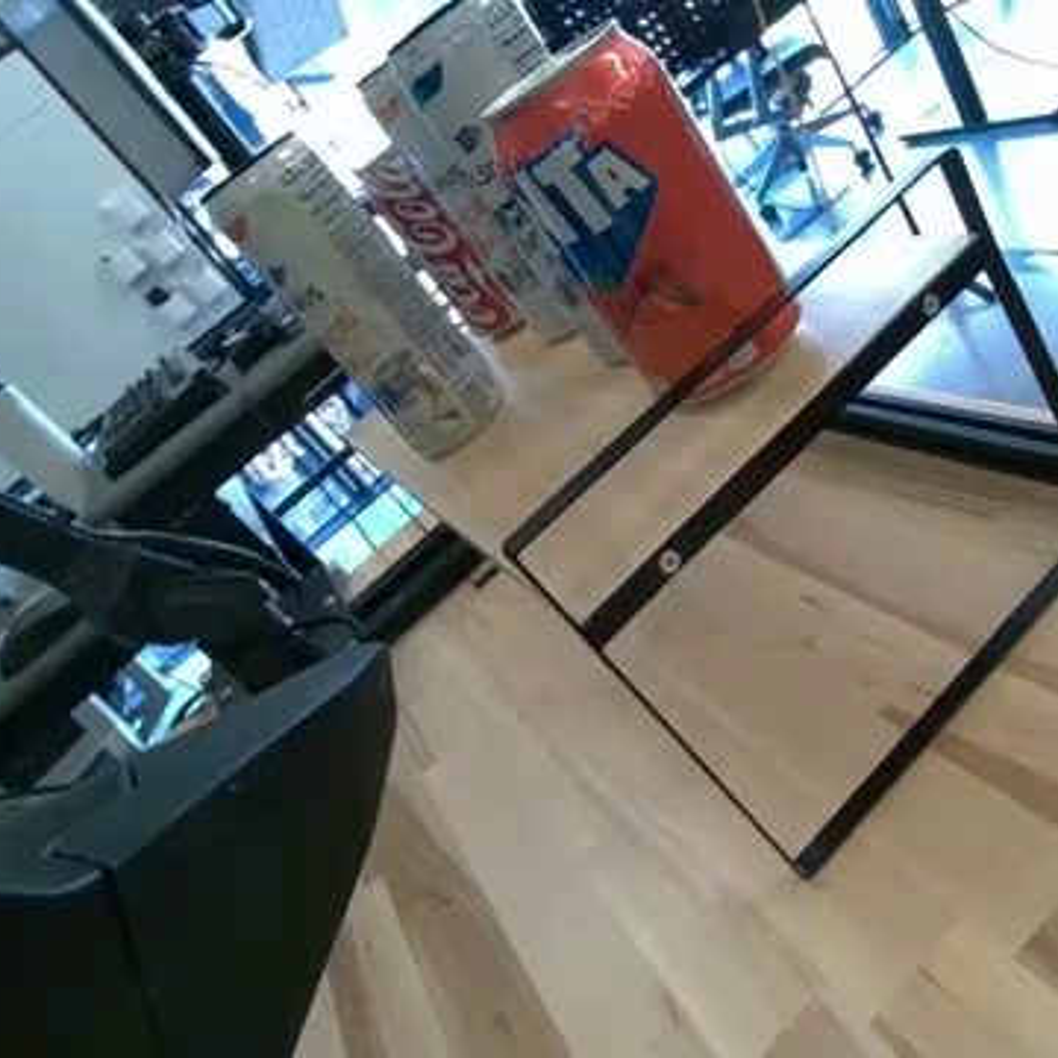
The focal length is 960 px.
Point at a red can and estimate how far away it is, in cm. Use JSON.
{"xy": [603, 151], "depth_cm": 29.4}
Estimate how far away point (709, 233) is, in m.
0.312
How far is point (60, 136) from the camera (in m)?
2.583
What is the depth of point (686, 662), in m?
0.500
